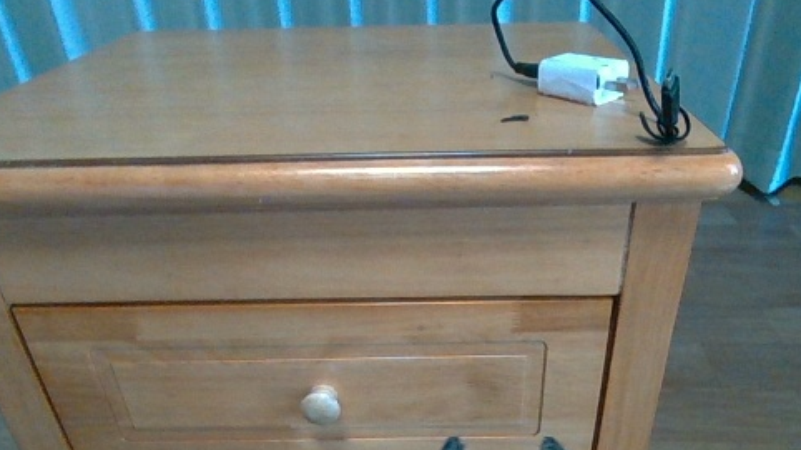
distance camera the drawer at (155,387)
The depth is 445 mm.
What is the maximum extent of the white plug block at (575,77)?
I'd say 53 mm.
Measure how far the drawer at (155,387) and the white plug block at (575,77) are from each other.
It comes to 345 mm.
